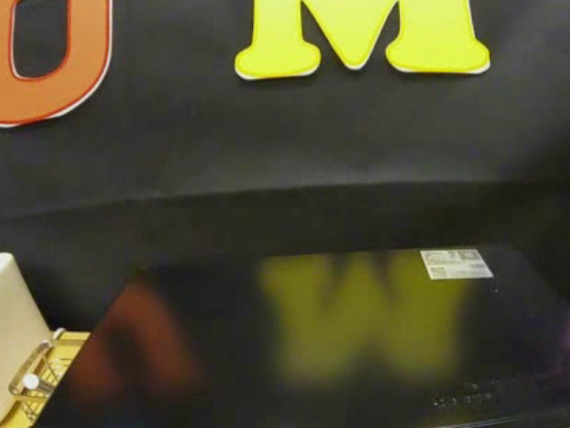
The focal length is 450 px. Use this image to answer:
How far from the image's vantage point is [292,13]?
522 mm

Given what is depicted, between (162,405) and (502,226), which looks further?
(502,226)

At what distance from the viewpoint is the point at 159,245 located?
0.598m

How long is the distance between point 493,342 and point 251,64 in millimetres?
470

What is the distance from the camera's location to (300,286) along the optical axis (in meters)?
0.290

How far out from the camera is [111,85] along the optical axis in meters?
0.548

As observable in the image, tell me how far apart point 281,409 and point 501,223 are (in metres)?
0.488

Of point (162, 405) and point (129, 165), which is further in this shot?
point (129, 165)

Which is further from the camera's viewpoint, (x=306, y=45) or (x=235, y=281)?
(x=306, y=45)

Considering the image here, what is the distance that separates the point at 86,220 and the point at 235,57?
325mm

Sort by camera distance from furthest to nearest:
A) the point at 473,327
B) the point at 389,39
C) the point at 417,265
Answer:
the point at 389,39 > the point at 417,265 > the point at 473,327

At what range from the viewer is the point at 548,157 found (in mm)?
526

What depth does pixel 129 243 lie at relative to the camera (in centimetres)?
60.0

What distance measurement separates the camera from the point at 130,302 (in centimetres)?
28.9

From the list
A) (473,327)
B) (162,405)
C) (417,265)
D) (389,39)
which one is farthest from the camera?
(389,39)

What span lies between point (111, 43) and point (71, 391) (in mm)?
514

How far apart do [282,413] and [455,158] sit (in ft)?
1.527

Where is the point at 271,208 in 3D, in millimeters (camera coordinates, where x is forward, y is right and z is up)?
(573, -17, 9)

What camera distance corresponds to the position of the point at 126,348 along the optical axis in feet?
0.773

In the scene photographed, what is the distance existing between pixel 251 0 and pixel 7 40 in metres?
0.369

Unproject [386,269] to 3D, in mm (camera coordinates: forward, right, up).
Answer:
(300, 71, -43)

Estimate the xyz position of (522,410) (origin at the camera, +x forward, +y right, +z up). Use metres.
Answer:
(0.154, 0.102, -0.095)

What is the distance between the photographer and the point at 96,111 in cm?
55.6
